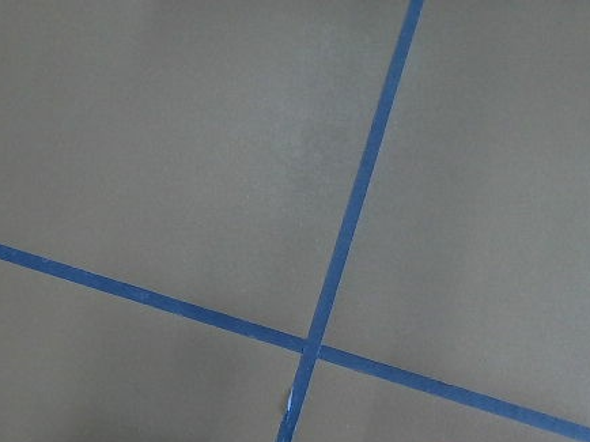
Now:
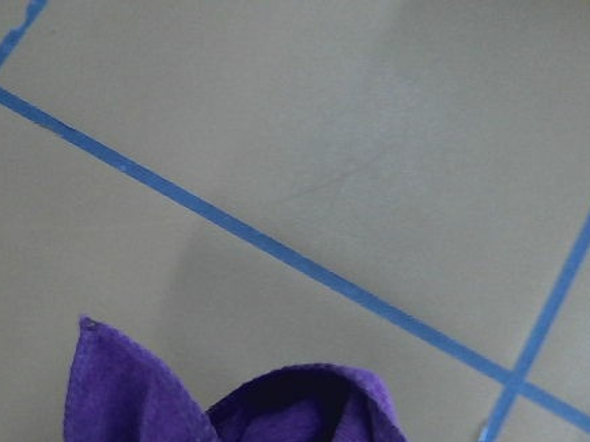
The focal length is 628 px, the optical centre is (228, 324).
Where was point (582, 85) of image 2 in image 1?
[333, 58]
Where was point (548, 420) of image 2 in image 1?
[350, 377]
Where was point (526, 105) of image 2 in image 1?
[283, 88]
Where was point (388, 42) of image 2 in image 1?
[143, 59]
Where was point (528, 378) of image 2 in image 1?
[323, 342]
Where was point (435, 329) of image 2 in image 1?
[228, 315]
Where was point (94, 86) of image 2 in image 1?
out of view
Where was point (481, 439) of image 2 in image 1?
[289, 408]
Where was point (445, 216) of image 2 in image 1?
[221, 208]
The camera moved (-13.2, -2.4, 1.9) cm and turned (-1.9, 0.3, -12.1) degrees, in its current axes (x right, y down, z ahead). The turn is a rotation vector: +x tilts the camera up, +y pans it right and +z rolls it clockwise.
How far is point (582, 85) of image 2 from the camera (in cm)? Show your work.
In image 1: (333, 58)
Lens distortion: small
Without the rotation = (333, 58) rotated by (1.9, -0.3, 12.1) degrees = (387, 62)
Disparity in x = 387 - 582 = -195 px
Pixels from centre = 387 - 228 = 159 px
Depth = (focal length * move right - pixels from centre * move ahead) / disparity = (628 * (-13.2) - 159 * 1.9) / (-195) = (-8289.6 - 302.1) / (-195) = -8591.7 / (-195) = 44.1 cm
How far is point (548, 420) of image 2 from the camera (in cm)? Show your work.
In image 1: (350, 377)
Lens distortion: small
Without the rotation = (350, 377) rotated by (1.9, -0.3, 12.1) degrees = (335, 380)
Disparity in x = 335 - 548 = -213 px
Pixels from centre = 335 - 228 = 107 px
Depth = (focal length * move right - pixels from centre * move ahead) / disparity = (628 * (-13.2) - 107 * 1.9) / (-213) = (-8289.6 - 203.3) / (-213) = -8492.9 / (-213) = 39.9 cm
